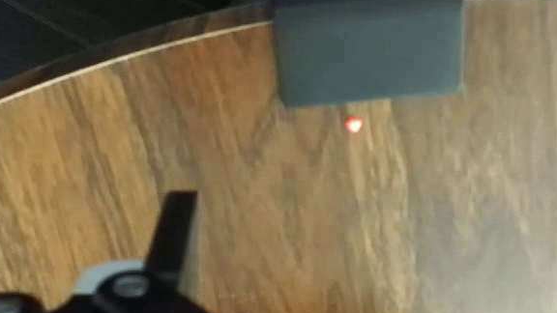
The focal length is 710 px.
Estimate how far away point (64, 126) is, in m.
0.200
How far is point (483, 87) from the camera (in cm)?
19.8
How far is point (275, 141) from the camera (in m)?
0.203
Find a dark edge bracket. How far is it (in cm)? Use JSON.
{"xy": [365, 35], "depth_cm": 18.8}
